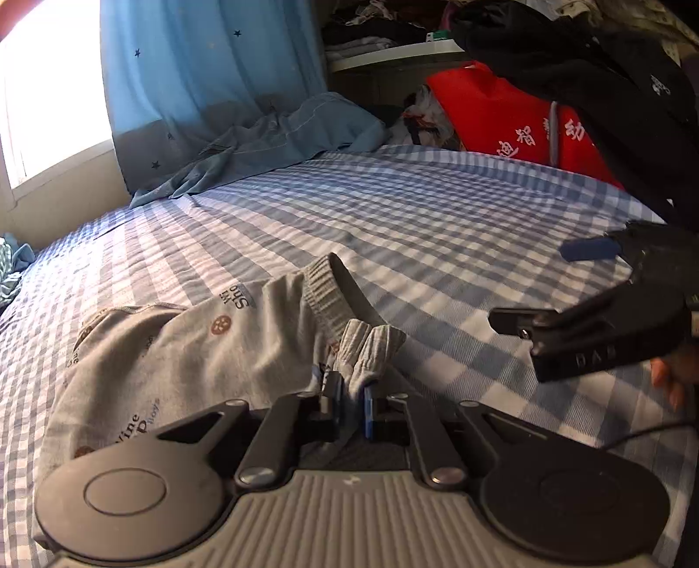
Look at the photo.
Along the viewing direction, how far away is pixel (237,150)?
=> Approximately 1026 millimeters.
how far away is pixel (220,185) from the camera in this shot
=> Approximately 845 millimeters.
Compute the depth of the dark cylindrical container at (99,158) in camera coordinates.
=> I don't see any dark cylindrical container in this image.
